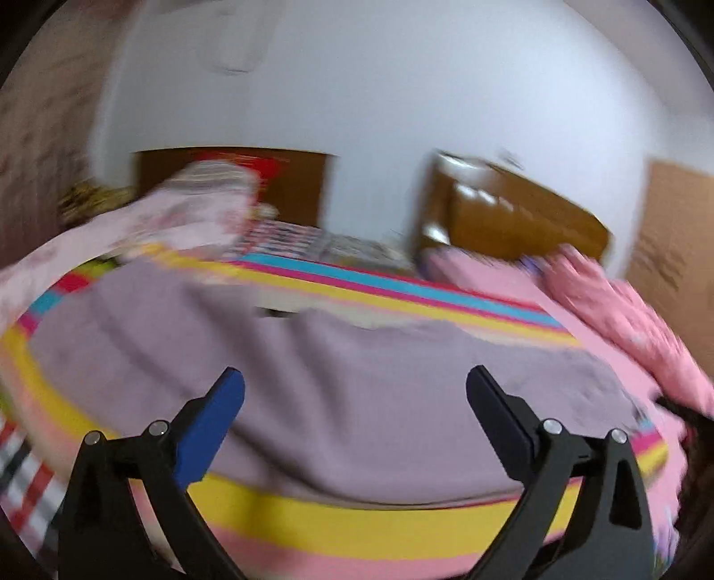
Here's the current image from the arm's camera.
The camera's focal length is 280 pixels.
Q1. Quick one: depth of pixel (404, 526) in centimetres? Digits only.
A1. 15

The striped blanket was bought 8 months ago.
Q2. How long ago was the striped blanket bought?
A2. 8 months ago.

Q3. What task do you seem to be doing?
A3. I seem to be folding or straightening a mauve garment laid out on a striped blanket.

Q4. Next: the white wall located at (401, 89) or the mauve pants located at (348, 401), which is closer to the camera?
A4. mauve pants

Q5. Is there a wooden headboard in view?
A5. Yes, there is.

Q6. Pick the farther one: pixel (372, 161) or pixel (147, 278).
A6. pixel (372, 161)

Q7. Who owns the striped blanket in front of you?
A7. I can't tell from the photo who owns the striped blanket.

